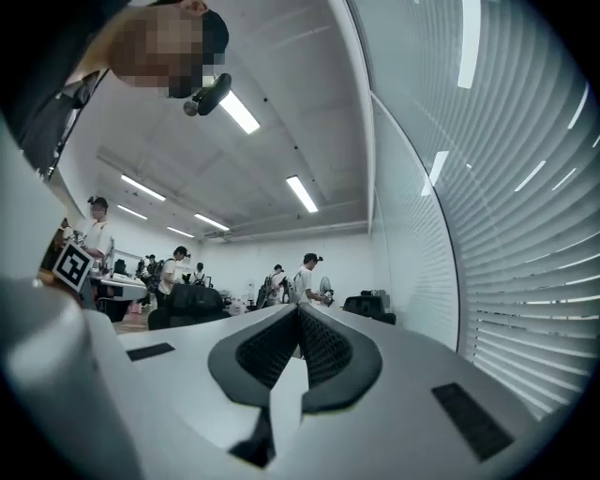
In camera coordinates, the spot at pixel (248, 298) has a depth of 444 cm.
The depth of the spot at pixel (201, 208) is 474 cm.
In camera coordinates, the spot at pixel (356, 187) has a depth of 328 cm.
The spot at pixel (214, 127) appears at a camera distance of 195 cm.
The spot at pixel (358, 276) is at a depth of 349 cm.
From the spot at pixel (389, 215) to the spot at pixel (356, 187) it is 247 cm.
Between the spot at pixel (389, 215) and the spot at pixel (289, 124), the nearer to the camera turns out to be the spot at pixel (389, 215).
